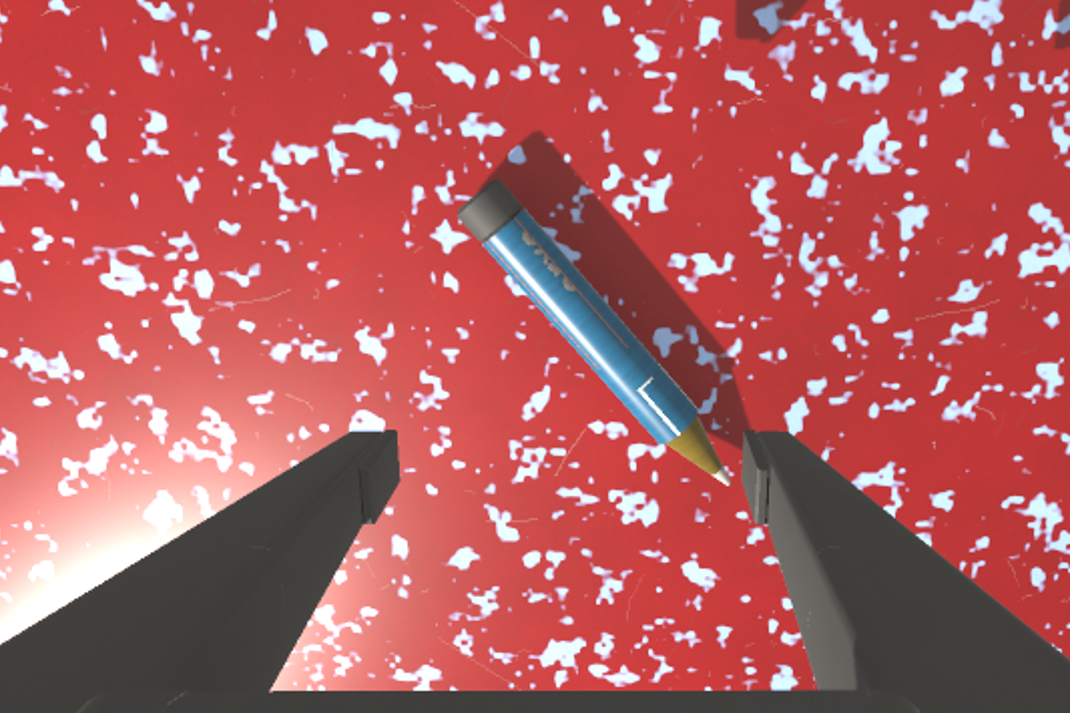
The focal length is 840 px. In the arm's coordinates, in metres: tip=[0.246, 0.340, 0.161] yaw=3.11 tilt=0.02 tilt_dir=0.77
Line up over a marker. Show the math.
Marker: pixel (589, 324)
Where the gripper would land: (589, 354)
Error right in the picture ~ 0.000 m
Error up in the picture ~ 0.008 m
Picture right, in the arm's axes = (cos(yaw), sin(yaw)) = (cos(3.11), sin(3.11)) = (-1.000, 0.032)
Picture up, in the arm's axes = (-sin(yaw), cos(yaw)) = (-0.032, -1.000)
Move = error right * picture right + error up * picture up = 0.000 * (-1.000, 0.032) + 0.008 * (-0.032, -1.000) = (0.000, -0.008) m
New position = tip + move = (0.246, 0.340) + (0.000, -0.008) = (0.246, 0.332) m
Distance to move = sqrt(0.000**2 + (-0.008)**2) = 0.008 m
Lined up before moving (within 0.02 m)? 0.008 < 0.02, so yes
